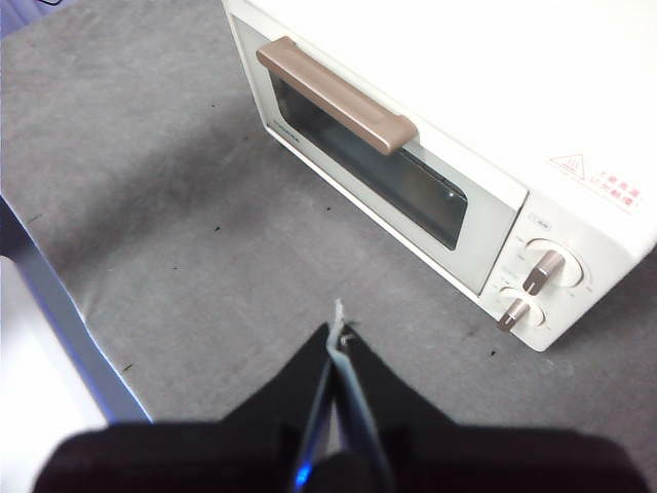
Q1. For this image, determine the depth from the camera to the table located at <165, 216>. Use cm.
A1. approx. 50.5 centimeters

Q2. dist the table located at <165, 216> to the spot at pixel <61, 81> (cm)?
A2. approx. 28.3 centimeters

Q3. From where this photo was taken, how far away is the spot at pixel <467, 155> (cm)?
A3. approx. 27.5 centimeters

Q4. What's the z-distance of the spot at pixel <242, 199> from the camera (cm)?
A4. approx. 50.8 centimeters

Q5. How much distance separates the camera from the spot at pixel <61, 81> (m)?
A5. approx. 0.619 meters

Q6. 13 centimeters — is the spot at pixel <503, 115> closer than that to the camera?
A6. no

